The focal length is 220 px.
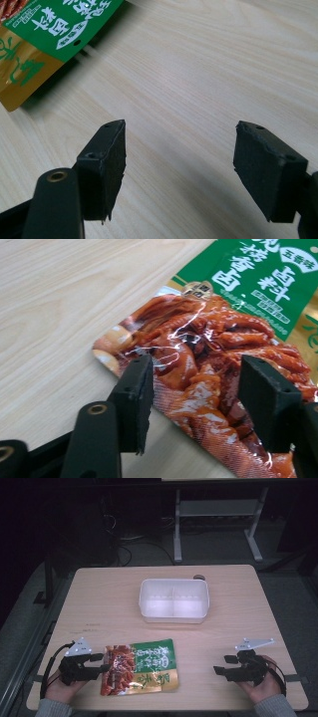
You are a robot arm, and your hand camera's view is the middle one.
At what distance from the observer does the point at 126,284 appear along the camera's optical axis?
19.0cm

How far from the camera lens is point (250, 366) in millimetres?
88

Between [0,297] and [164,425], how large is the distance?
163 mm

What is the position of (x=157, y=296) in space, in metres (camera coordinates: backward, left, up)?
(-0.176, 0.001, 0.050)

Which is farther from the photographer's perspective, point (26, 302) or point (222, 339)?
point (26, 302)

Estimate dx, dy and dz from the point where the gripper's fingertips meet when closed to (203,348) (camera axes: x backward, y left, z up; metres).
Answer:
(-0.037, -0.011, 0.015)

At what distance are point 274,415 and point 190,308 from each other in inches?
4.43

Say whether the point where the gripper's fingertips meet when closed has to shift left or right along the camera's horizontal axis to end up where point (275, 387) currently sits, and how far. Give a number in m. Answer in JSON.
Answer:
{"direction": "right", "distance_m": 0.020}

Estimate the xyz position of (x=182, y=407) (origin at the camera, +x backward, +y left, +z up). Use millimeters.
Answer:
(-135, -15, -31)

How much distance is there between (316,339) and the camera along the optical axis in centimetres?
15.7

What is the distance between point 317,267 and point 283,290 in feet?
0.159

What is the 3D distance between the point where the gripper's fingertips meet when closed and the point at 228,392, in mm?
36

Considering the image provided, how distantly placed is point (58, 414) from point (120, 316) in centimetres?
8.4

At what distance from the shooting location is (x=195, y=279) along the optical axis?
0.179m

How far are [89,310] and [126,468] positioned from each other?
0.118 metres

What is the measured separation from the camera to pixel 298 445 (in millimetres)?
65

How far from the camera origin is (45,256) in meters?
0.203

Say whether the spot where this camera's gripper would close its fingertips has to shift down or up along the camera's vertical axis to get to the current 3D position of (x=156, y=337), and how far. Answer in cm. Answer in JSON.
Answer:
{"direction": "up", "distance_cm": 2.3}

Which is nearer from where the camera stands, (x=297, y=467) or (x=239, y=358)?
(x=297, y=467)

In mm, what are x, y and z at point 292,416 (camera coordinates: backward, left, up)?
(-68, -44, -19)

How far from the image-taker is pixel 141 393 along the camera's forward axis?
3.11 inches

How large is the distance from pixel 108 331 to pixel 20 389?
67 mm

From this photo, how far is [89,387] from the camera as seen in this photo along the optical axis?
0.486 ft

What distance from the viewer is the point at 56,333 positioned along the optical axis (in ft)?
0.547

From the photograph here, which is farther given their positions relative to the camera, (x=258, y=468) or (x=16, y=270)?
(x=16, y=270)

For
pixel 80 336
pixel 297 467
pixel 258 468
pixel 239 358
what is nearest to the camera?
pixel 297 467

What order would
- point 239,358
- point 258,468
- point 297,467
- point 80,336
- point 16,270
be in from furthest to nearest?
point 16,270
point 80,336
point 239,358
point 258,468
point 297,467
